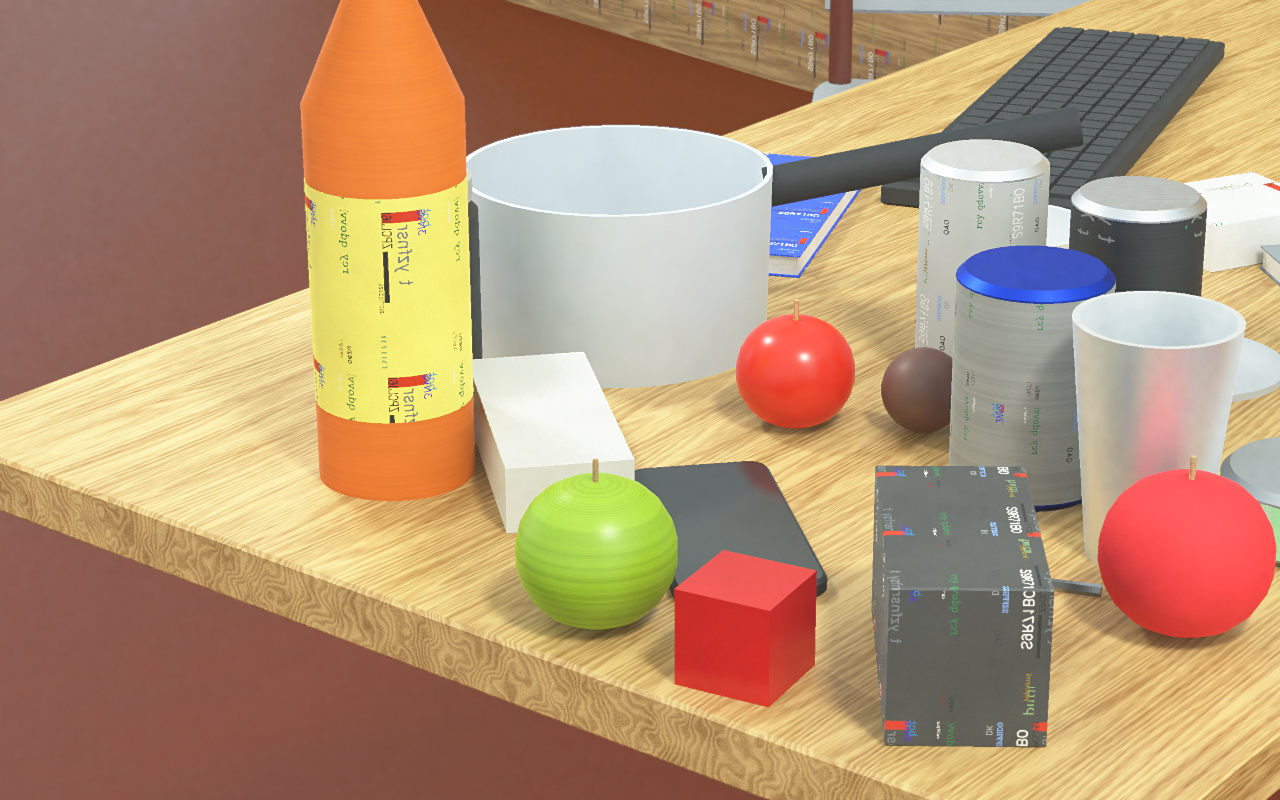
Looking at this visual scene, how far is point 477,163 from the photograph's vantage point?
1.56 m

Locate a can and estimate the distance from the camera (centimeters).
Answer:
(1021, 364), 130.1 centimeters

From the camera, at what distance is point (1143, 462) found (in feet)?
4.06

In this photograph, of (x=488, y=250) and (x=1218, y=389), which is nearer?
(x=1218, y=389)

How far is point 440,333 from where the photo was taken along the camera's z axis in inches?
52.23

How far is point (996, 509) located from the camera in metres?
1.16

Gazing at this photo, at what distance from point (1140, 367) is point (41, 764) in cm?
182.2

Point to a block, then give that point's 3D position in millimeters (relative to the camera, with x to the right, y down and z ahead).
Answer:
(542, 427), at (-46, 13, 1345)

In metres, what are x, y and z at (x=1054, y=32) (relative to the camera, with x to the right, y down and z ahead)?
(0.312, -0.276, 2.130)

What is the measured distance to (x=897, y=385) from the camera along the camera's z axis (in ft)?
4.61

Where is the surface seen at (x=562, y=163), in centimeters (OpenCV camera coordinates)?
(-4.4, -13.4, 160.4)

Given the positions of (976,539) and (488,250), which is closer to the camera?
(976,539)

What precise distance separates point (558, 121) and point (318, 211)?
3.68m

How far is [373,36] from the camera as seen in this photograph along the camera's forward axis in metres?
1.28

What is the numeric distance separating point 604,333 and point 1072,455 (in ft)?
0.90

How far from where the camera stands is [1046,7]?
3379 mm

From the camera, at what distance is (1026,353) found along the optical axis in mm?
1299

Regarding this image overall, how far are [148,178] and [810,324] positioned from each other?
11.103 feet

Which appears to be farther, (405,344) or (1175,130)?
(1175,130)
